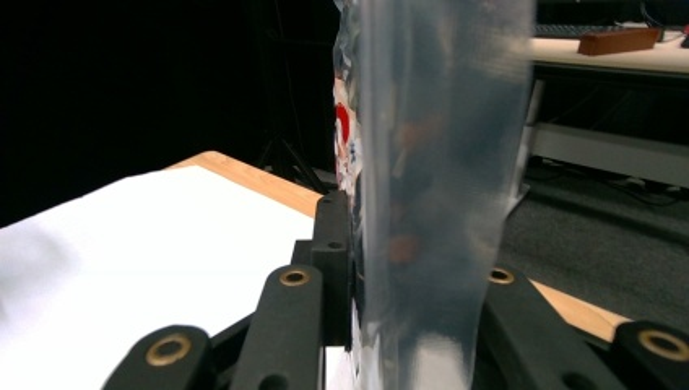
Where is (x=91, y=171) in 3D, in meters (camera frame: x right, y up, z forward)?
(-0.826, 0.081, 1.151)

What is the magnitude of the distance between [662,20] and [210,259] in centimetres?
150.7

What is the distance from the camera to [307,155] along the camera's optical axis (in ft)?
5.857

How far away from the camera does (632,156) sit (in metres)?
1.228

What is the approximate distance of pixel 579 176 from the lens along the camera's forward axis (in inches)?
68.24

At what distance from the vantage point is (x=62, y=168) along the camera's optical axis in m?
1.080

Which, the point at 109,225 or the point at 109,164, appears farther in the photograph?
the point at 109,164

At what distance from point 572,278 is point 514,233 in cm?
27.7

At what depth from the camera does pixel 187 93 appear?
4.469 ft

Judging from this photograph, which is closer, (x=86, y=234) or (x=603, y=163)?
(x=86, y=234)

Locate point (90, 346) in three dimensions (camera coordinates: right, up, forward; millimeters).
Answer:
(-250, -149, 345)

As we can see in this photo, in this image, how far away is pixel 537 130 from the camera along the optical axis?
142.2cm

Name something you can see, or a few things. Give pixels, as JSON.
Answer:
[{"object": "bag", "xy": [429, 163]}]

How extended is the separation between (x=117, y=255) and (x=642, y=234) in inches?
68.42

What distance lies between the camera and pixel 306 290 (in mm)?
70

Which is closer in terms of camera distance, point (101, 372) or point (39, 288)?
point (101, 372)

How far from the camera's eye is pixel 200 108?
4.667 feet

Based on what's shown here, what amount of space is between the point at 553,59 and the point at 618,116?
2.692ft
